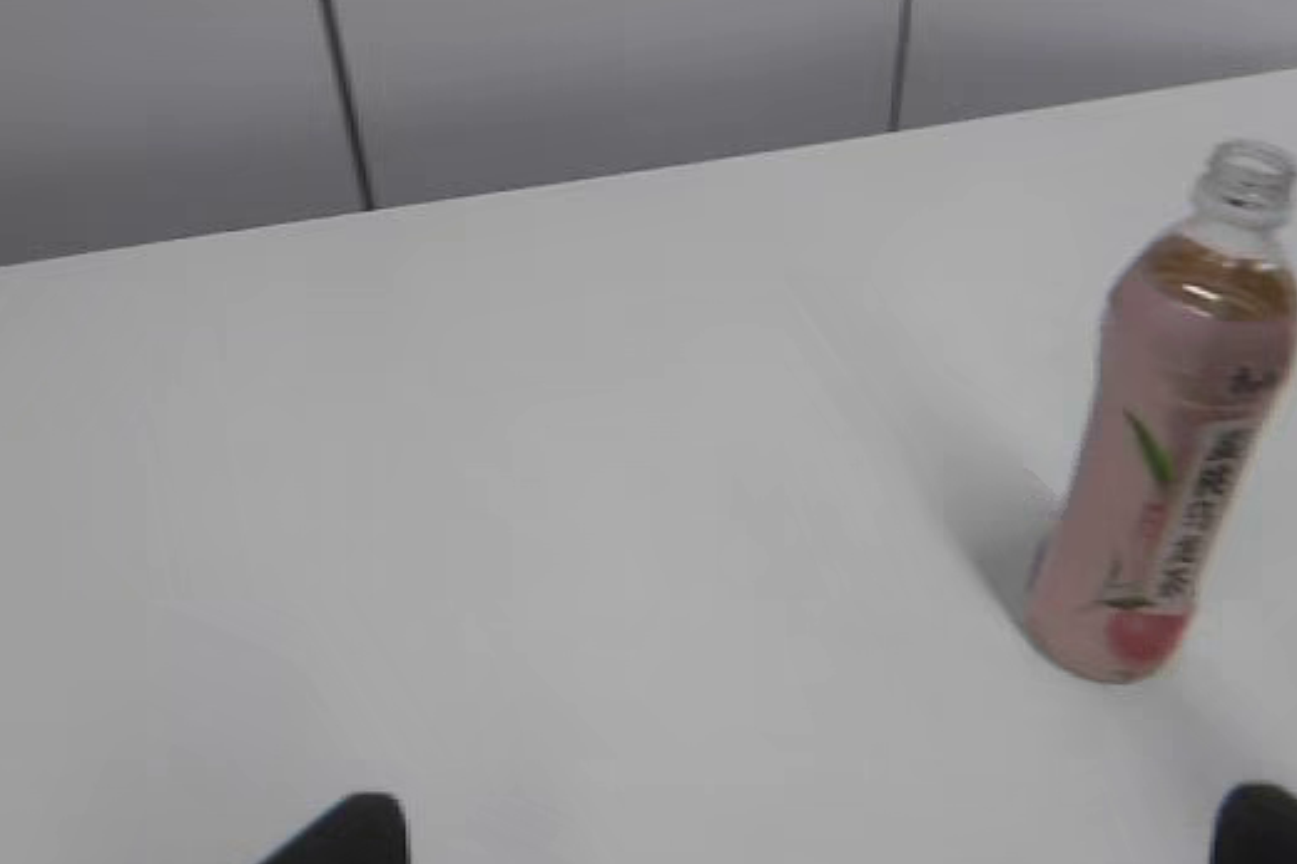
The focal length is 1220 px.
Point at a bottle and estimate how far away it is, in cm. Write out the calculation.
Position in the image: (1201, 317)
Endpoints: (1100, 389), (1255, 433)
Size in pixels = √((1255 - 1100)² + (433 - 389)²) = 161 px
Actual size ≈ 5.2 cm
Depth = focal length · actual size / size in pixels = 1220 · 5.2 / 161 = 39.4 cm
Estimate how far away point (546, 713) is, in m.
0.454
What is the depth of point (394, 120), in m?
0.760
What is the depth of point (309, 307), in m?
0.627
